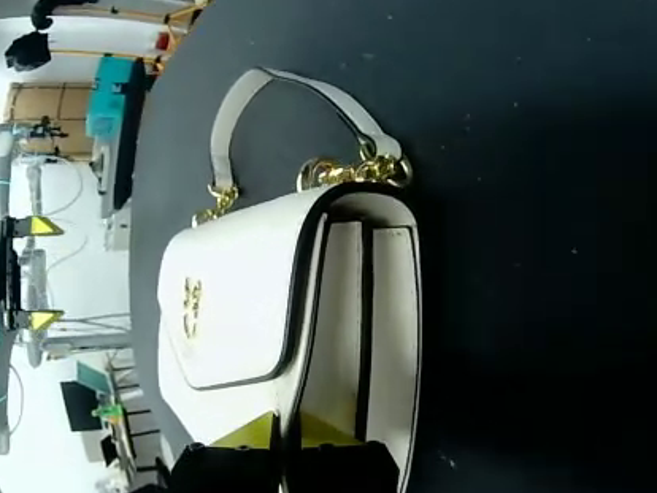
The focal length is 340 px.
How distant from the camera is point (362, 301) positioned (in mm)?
115

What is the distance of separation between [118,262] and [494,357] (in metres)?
3.085

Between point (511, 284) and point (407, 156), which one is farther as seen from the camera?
point (407, 156)

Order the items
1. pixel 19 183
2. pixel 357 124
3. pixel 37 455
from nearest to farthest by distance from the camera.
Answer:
pixel 357 124
pixel 19 183
pixel 37 455

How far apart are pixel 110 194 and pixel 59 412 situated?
2.619 meters

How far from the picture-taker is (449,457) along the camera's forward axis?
0.107 meters

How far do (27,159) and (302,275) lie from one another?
7.681 feet

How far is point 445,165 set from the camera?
12.3 cm

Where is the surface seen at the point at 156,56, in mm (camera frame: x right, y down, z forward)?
(-1683, -2058, 2756)

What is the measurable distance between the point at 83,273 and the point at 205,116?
2799mm

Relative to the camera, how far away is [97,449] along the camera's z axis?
2.382 m

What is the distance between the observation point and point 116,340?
63.14 inches

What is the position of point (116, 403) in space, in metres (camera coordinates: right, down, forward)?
(-1.197, 0.880, 1.480)

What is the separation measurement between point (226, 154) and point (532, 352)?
0.841 feet

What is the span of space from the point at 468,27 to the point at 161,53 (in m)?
3.725

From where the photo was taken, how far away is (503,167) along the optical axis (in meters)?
0.104

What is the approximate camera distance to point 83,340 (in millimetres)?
1454

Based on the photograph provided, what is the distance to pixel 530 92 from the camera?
0.094m

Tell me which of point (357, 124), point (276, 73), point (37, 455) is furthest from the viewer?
point (37, 455)

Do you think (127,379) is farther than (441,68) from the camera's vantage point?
Yes

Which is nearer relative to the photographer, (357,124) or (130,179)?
(357,124)

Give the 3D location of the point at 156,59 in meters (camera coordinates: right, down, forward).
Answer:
(-1.552, -1.864, 2.552)

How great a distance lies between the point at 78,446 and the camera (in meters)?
2.241
